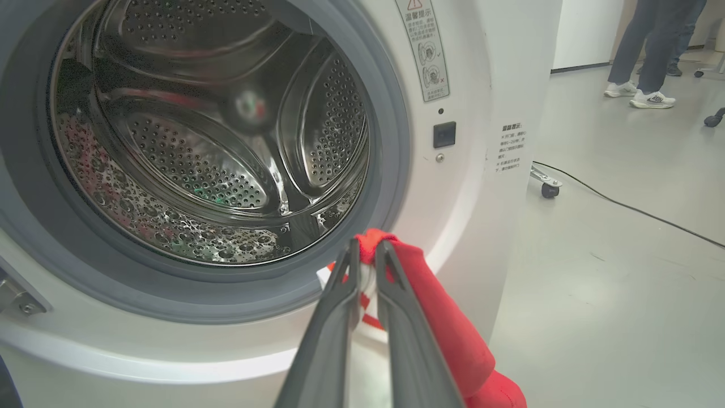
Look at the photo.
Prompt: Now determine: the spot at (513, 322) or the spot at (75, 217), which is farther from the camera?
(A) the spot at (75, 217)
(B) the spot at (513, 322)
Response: B

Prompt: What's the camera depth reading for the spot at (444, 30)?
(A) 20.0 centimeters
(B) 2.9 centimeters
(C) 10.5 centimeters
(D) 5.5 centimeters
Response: A

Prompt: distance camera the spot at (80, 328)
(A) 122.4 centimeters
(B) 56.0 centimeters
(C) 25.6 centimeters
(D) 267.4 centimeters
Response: C

